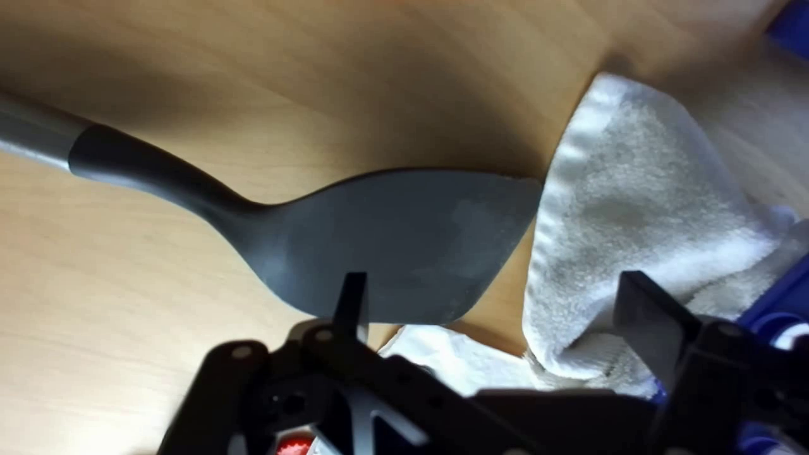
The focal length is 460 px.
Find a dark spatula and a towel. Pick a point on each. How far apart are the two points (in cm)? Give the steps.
Dark spatula: at (419, 226), depth ≈ 19.1 cm
Towel: at (647, 210), depth ≈ 17.9 cm
Gap across the image ≈ 8.8 cm
Depth gap = 19.1 - 17.9 = 1.2 cm
Straight-line distance = sqrt(gap across the image^2 + depth gap^2) = sqrt(8.8^2 + 1.2^2) = 8.9 cm
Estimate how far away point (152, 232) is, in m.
0.210
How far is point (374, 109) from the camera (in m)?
0.184
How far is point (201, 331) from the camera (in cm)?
24.6
